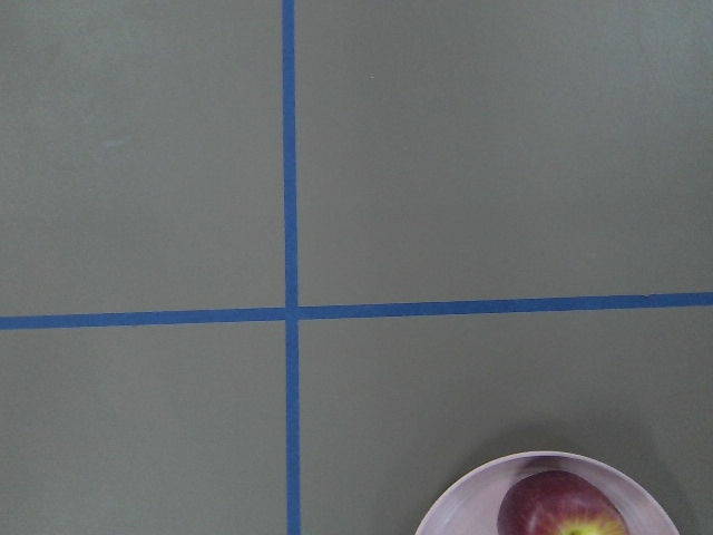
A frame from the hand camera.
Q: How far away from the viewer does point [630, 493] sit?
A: 0.36 metres
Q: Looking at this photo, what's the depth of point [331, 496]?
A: 0.39 metres
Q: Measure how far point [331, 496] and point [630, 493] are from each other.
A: 0.21 metres
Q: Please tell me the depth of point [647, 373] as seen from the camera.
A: 0.39 metres
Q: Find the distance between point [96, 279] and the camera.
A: 0.41 metres
